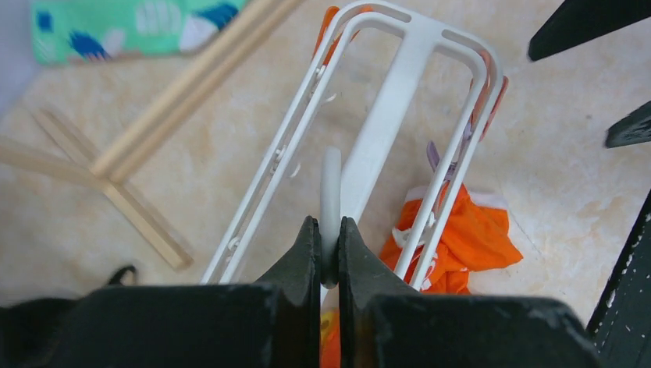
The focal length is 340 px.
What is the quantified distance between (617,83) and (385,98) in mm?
321

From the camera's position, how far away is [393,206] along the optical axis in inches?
14.44

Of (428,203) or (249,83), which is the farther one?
(249,83)

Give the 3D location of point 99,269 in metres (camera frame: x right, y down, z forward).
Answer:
(-0.254, 0.096, 0.380)

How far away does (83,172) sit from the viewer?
0.347 m

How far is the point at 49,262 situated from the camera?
38.7 cm

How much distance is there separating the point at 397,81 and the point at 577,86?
27.3 centimetres

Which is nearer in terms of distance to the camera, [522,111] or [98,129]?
[522,111]

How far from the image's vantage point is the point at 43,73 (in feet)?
1.471

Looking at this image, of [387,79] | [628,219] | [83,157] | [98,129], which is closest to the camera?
[387,79]

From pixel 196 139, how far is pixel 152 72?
11.6 cm

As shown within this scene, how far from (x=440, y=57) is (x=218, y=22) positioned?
28.0cm

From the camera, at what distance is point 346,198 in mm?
231

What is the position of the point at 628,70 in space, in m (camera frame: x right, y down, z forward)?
(0.350, -0.131, 0.378)

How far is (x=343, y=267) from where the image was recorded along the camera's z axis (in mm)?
92

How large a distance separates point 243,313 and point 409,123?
378mm

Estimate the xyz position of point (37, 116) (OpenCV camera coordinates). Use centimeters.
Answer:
(-35.7, -8.4, 41.9)

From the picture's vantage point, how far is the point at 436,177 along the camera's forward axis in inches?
8.97

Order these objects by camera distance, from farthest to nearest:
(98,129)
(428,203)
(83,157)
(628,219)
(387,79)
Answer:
(98,129)
(83,157)
(628,219)
(387,79)
(428,203)

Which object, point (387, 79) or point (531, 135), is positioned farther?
point (531, 135)

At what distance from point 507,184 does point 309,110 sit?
245 mm

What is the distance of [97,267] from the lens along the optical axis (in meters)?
0.381

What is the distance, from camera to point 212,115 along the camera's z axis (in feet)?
1.349
